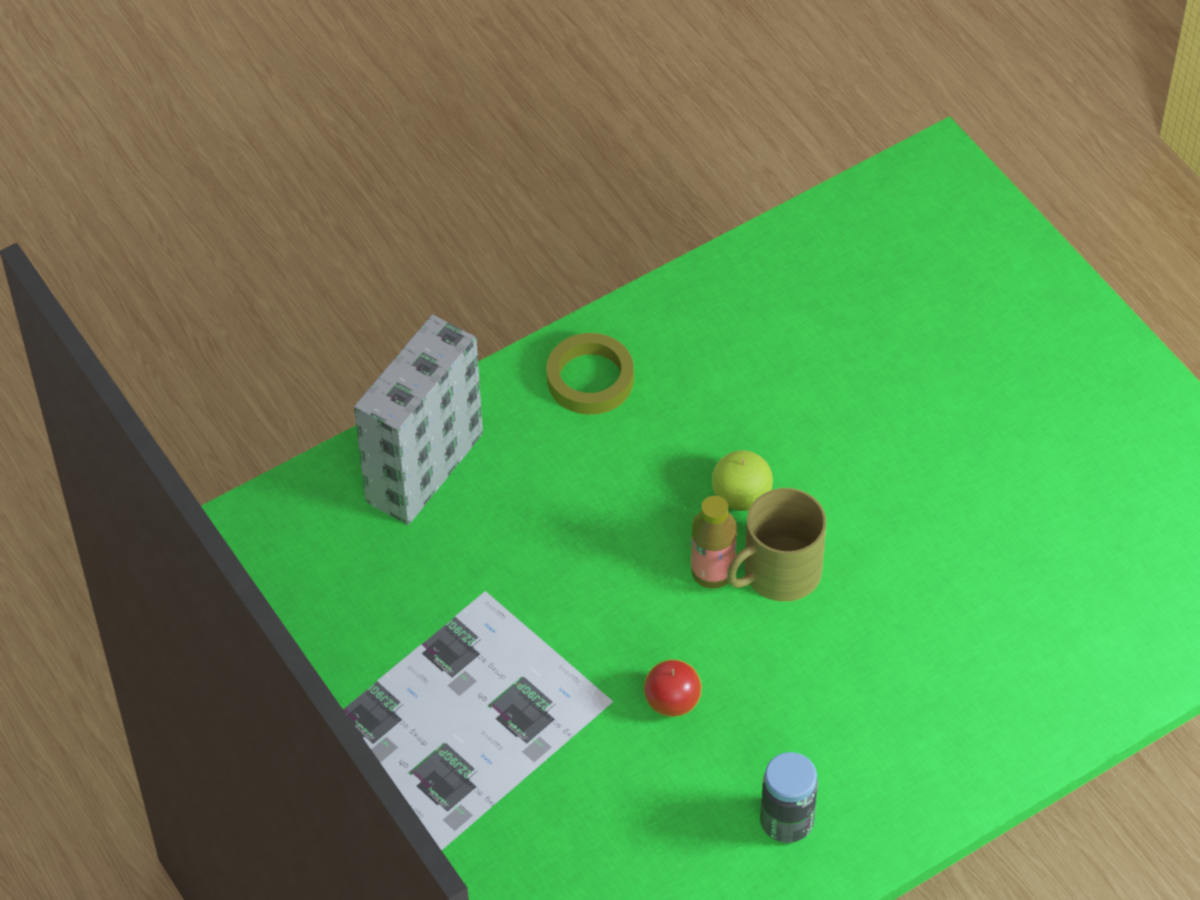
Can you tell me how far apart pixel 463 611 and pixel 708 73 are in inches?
67.16

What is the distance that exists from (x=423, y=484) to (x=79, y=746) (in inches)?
37.82

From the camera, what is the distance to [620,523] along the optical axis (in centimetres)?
378.5

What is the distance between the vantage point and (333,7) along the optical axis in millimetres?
5279

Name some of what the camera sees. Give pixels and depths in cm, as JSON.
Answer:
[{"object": "box", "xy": [419, 419], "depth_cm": 366.6}]

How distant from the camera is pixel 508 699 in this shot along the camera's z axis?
3649 millimetres

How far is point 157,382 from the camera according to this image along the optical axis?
484.4 cm

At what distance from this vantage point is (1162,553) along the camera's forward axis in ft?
12.316

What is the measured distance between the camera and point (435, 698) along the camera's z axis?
143.72 inches

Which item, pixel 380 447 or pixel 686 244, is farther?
pixel 686 244

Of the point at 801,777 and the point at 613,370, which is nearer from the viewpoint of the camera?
the point at 801,777

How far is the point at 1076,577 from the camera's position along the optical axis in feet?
12.257

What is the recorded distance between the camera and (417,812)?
356.7 centimetres

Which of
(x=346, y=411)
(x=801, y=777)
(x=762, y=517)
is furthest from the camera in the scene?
(x=346, y=411)

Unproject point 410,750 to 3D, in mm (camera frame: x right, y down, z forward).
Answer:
(-213, 338, 3612)

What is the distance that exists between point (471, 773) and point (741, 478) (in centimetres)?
47.6

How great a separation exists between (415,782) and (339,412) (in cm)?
130.7

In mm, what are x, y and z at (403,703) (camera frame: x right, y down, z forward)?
(-223, 288, 3647)
